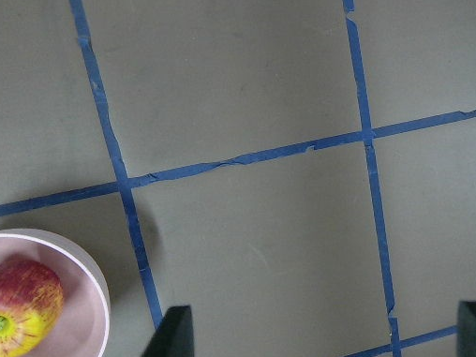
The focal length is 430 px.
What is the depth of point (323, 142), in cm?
42.0
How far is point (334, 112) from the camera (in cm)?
41.7
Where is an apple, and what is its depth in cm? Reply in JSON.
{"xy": [20, 307], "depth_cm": 33.3}
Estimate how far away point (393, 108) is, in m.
0.426
